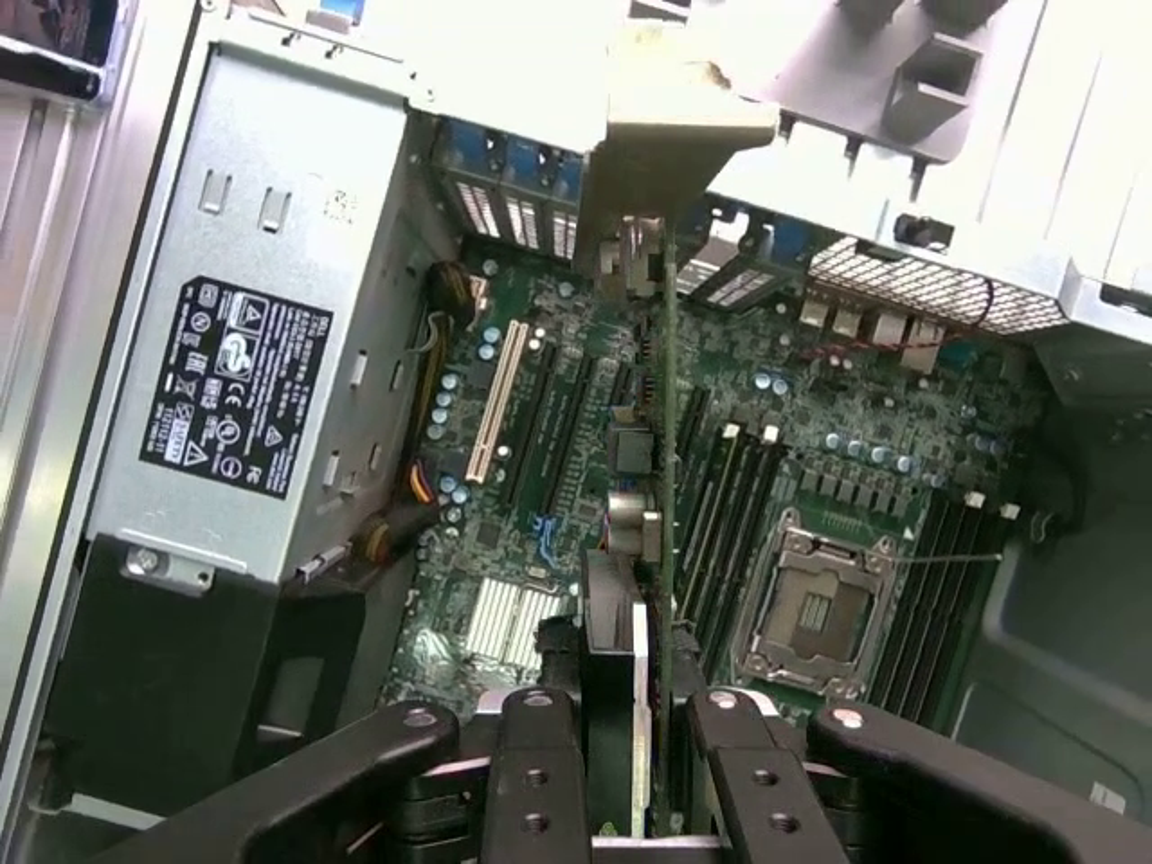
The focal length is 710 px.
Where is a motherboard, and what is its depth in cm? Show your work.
Location: (841, 423)
Endpoints: (420, 471), (973, 543)
Apparent size = √((973 - 420)² + (543 - 471)²) = 558 px
Real size ≈ 30.2 cm
Distance from the camera = focal length · real size / apparent size = 710 · 30.2 / 558 = 38.4 cm
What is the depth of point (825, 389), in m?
0.379
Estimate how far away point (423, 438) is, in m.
0.377
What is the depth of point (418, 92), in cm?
22.6
